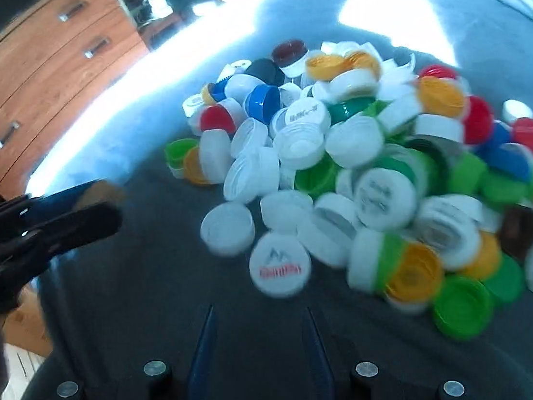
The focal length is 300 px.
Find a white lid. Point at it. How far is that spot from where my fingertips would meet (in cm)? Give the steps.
Where the fingertips would meet: at (257, 315), depth ~ 12.9 cm
White lid: at (279, 266), depth ~ 14.8 cm
Ahead = object depth - fingertip depth = 14.8 - 12.9 = 1.9 cm
Right of the fingertips ~ 1.1 cm
Down from the fingertips ~ -2.0 cm
Straight-line distance = sqrt(ahead**2 + right**2 + down**2) = sqrt(1.9**2 + 1.1**2 + (-2.0)**2) = 3.0 cm
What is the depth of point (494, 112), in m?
0.177
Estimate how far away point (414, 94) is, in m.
0.133
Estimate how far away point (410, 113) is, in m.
0.131
